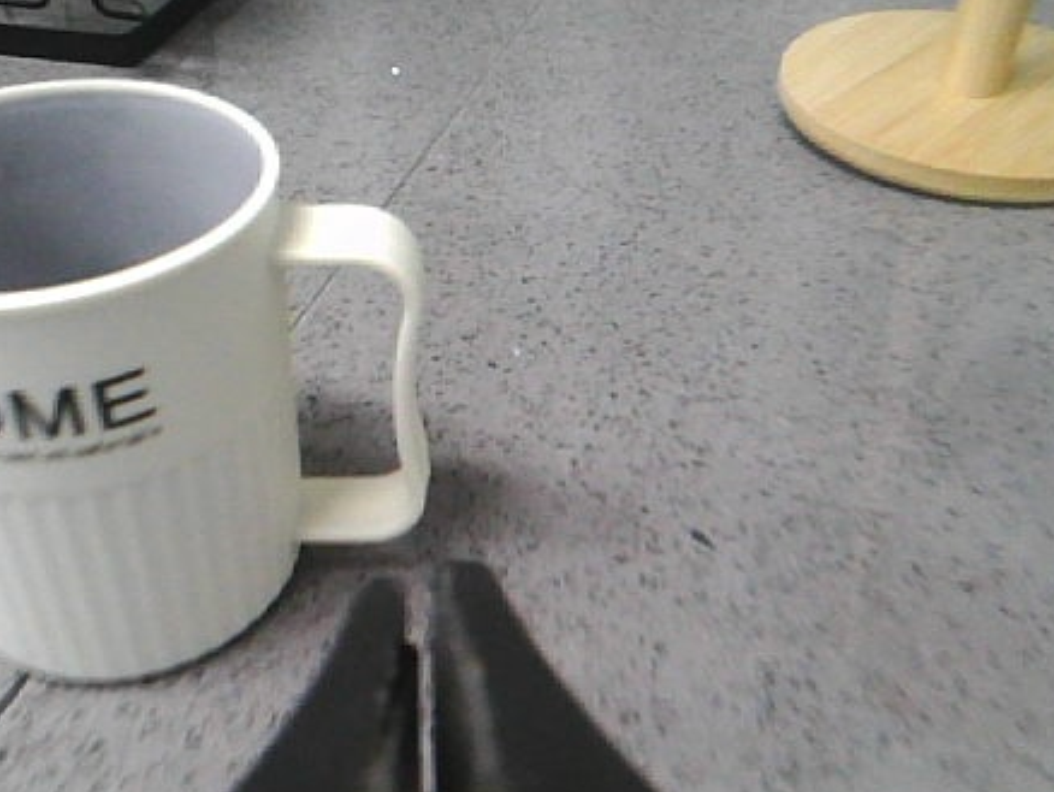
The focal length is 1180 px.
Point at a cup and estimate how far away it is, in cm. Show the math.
Location: (39, 263)
Endpoints: (27, 87), (269, 601)
Apparent size = √((269 - 27)² + (601 - 87)²) = 568 px
Real size ≈ 11.3 cm
Depth = focal length × real size / apparent size = 1180 × 11.3 / 568 = 23.5 cm
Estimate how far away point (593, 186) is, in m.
0.395
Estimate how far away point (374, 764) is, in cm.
7.9
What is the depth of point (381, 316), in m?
0.338
